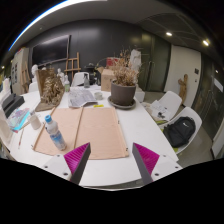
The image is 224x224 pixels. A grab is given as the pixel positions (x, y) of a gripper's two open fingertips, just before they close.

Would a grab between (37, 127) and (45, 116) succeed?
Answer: No

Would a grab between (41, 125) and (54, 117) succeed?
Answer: Yes

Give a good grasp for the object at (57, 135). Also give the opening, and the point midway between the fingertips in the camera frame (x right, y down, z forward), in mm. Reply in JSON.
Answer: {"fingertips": [[41, 124], [58, 118]], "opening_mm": 87, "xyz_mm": [-274, 45, 306]}

